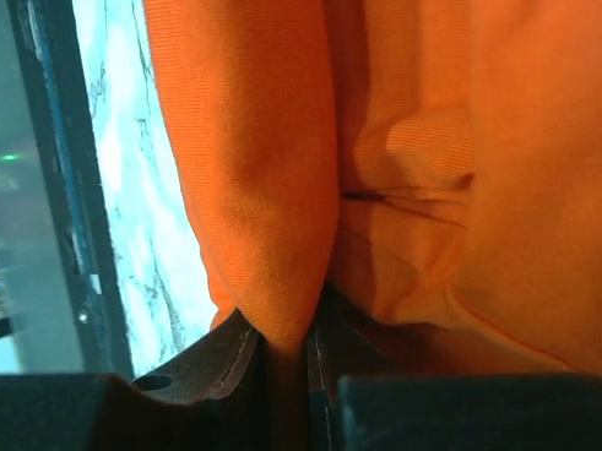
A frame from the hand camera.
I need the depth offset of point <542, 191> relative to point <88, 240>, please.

-26.4 centimeters

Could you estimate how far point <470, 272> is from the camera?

8.7 centimeters

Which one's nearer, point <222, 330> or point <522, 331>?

point <522, 331>

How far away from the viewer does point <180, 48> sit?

9.8 centimeters

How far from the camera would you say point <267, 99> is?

9.7 centimeters

